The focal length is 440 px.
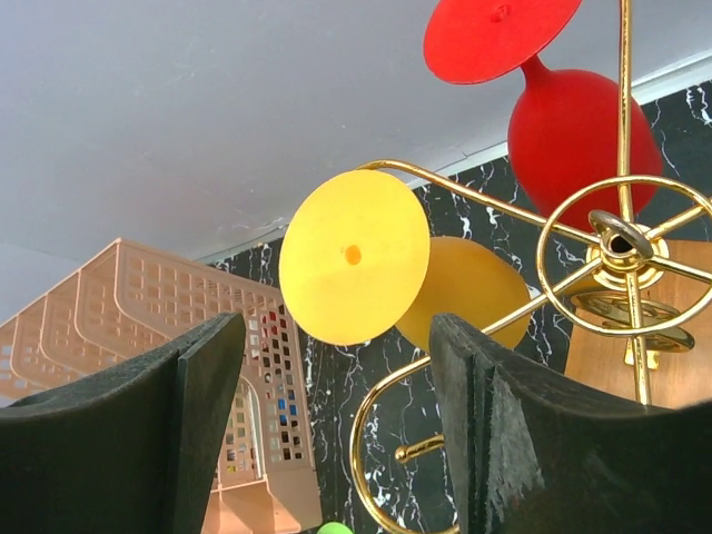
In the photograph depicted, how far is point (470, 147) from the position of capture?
0.555m

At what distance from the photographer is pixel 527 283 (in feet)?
1.569

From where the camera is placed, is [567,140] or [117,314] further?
[117,314]

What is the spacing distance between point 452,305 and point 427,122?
350 millimetres

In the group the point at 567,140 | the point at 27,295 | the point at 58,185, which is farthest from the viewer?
the point at 27,295

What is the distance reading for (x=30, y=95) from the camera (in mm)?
472

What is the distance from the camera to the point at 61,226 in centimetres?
73.8

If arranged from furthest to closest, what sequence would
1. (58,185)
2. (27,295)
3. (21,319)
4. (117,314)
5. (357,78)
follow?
(27,295) → (58,185) → (21,319) → (117,314) → (357,78)

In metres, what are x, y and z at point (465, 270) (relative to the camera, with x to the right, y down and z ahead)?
(0.060, 0.000, 0.244)

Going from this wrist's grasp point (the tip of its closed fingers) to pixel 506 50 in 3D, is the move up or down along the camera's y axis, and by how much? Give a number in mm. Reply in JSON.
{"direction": "up", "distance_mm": 107}

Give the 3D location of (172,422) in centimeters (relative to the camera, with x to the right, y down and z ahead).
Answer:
(-4.1, 3.3, 9.6)

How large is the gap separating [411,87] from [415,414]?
1.216 ft

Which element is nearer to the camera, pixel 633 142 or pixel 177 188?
pixel 633 142

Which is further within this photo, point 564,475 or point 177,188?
point 177,188

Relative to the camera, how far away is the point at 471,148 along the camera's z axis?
0.556m

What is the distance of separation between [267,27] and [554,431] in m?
0.438

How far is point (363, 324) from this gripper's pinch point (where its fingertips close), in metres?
0.027

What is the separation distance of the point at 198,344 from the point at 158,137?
1.672 ft

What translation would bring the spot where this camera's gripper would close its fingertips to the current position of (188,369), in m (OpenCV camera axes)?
(-0.032, 0.007, -0.046)

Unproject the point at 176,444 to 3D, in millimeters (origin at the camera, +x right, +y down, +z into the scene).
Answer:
(-40, 39, 97)

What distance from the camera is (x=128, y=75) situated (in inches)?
17.81

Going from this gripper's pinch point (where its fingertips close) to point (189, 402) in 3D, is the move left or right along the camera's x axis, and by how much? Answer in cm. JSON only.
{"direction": "left", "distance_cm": 3.2}

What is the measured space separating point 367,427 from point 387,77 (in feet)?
1.345

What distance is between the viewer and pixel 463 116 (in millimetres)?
517

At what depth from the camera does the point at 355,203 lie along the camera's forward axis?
0.191m

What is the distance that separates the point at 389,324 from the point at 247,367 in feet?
1.374

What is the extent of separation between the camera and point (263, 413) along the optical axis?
1.766ft
